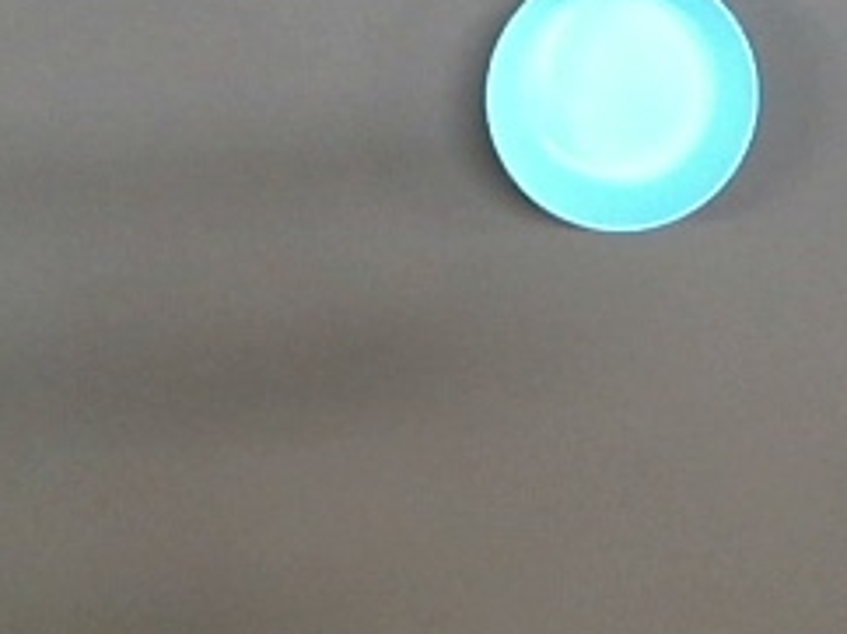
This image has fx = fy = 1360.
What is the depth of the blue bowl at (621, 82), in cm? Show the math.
Actual size ≈ 12.1 cm
Edges: (488, 96), (757, 96)
Apparent size = 757 − 488 = 269 px
Distance = focal length × actual size ÷ apparent size = 1360 × 12.1 ÷ 269 = 61.2 cm
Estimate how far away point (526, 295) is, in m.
0.652
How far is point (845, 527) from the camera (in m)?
0.676
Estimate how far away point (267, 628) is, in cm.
68.3
